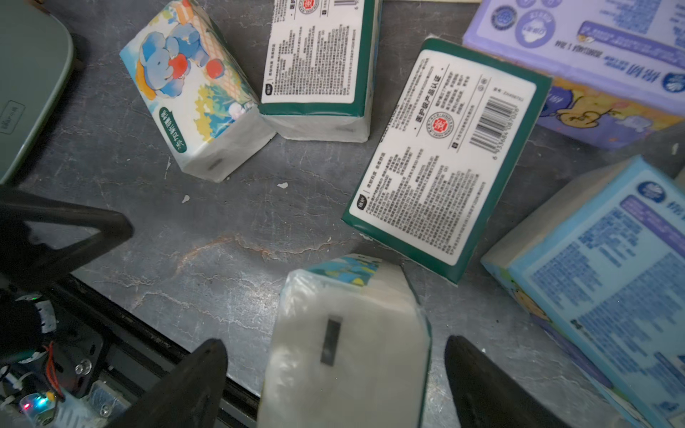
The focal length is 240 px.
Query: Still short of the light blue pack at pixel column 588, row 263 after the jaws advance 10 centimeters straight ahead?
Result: No.
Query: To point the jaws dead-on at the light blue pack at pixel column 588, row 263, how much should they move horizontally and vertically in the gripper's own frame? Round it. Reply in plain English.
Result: 15 centimeters to the right and 0 centimeters up should do it.
